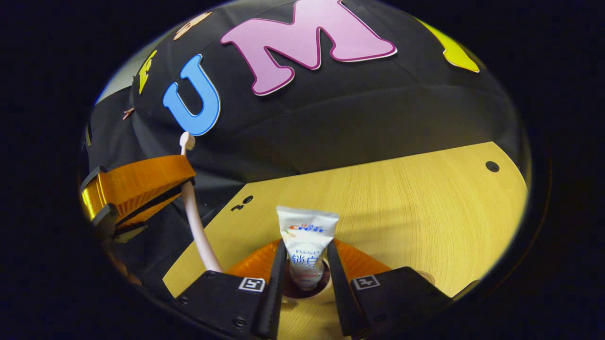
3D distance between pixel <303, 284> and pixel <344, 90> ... 0.393 m
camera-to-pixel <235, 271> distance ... 0.076 m
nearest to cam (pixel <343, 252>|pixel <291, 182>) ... pixel <343, 252>
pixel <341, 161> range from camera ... 0.450 m
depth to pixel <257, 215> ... 0.458 m
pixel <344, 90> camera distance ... 0.284 m
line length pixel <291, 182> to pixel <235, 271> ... 0.470 m
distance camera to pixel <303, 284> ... 0.118 m
